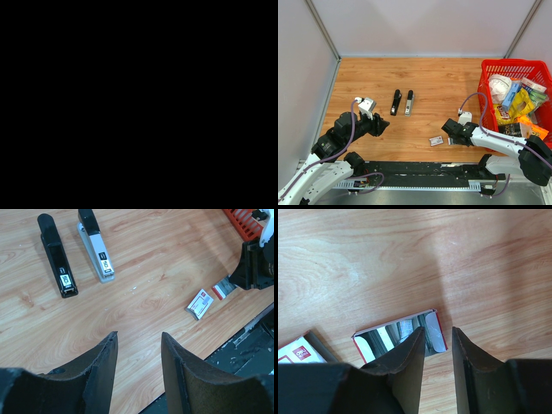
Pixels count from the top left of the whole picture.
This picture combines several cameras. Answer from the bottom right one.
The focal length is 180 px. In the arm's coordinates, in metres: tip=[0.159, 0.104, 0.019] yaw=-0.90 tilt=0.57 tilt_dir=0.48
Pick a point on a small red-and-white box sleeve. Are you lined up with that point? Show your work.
Small red-and-white box sleeve: pixel (296, 352)
Where the gripper would land: (431, 331)
Offset right in the image ≈ -0.106 m
Offset up in the image ≈ -0.009 m
Image right, in the arm's axes = (cos(yaw), sin(yaw)) = (cos(-0.90), sin(-0.90)) = (0.622, -0.783)
Image up, in the arm's axes = (-sin(yaw), cos(yaw)) = (0.783, 0.622)
Move = offset right × image right + offset up × image up = -0.106 × (0.622, -0.783) + (-0.009) × (0.783, 0.622) = (-0.073, 0.077) m
Target = tip + move = (0.159, 0.104) + (-0.073, 0.077) = (0.086, 0.181) m
Distance to move = √((-0.073)² + 0.077²) = 0.106 m
Lined up (within 0.02 m)? 0.106 ≥ 0.02, so no
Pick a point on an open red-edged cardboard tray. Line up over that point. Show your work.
Open red-edged cardboard tray: pixel (399, 335)
Where the gripper would land: (431, 331)
Offset right in the image ≈ -0.028 m
Offset up in the image ≈ -0.005 m
Image right, in the arm's axes = (cos(yaw), sin(yaw)) = (cos(-0.90), sin(-0.90)) = (0.622, -0.783)
Image up, in the arm's axes = (-sin(yaw), cos(yaw)) = (0.783, 0.622)
Move = offset right × image right + offset up × image up = -0.028 × (0.622, -0.783) + (-0.005) × (0.783, 0.622) = (-0.021, 0.019) m
Target = tip + move = (0.159, 0.104) + (-0.021, 0.019) = (0.138, 0.123) m
Distance to move = √((-0.021)² + 0.019²) = 0.028 m
Lined up before the move (within 0.02 m)? 0.028 ≥ 0.02, so no
